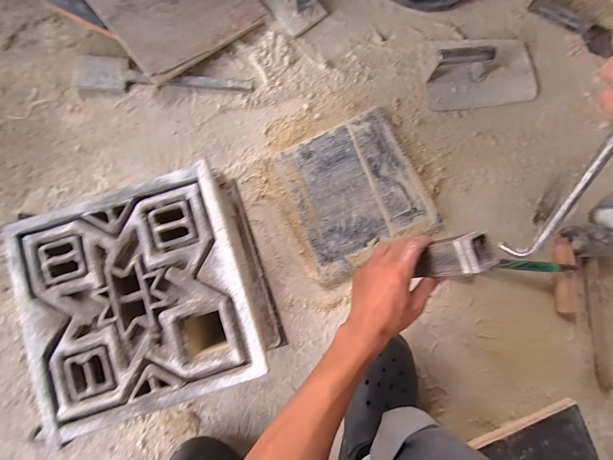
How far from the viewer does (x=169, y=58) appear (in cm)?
54.8

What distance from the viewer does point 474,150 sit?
59.0cm

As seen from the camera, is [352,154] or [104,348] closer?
[104,348]

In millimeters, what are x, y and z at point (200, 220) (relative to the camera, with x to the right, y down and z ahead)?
(-111, -10, 316)

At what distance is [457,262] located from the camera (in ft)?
1.11

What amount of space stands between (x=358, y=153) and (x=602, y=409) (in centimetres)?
64.9

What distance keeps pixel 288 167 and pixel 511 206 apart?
437mm

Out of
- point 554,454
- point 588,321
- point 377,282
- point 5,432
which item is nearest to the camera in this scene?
point 377,282

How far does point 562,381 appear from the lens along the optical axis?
1.788 feet

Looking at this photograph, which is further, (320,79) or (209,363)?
(320,79)

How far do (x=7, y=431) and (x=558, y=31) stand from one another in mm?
1244

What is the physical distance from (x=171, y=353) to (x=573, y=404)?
57.8 cm

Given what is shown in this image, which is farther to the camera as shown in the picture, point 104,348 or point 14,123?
point 14,123

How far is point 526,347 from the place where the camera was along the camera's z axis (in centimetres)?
55.2

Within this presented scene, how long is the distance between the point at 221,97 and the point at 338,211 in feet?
1.03

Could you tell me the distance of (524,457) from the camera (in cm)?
44.7

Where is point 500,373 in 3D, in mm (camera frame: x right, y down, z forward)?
(349, 258, 540)

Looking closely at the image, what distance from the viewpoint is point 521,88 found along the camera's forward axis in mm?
600

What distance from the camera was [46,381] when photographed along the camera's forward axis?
0.30m

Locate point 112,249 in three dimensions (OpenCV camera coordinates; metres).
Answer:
(-0.203, 0.021, 0.313)

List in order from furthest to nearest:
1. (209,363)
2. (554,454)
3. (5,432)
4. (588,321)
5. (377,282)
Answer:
(588,321) → (5,432) → (554,454) → (377,282) → (209,363)

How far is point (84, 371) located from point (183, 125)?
1.429 ft

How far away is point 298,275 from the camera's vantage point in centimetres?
55.1
